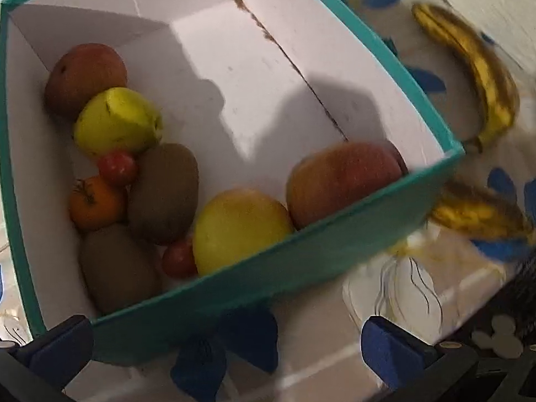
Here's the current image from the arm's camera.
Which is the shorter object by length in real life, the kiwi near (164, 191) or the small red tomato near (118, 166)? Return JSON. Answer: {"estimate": "small red tomato"}
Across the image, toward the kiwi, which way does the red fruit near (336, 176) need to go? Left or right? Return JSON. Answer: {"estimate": "left"}
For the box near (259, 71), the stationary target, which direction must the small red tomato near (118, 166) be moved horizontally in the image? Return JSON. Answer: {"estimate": "right"}
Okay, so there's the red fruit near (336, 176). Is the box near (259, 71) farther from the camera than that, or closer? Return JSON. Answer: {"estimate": "farther"}
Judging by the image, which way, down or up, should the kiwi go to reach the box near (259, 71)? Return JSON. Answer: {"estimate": "up"}
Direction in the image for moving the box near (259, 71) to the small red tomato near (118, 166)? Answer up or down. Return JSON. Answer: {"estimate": "down"}
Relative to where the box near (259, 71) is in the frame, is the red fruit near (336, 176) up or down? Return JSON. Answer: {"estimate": "down"}
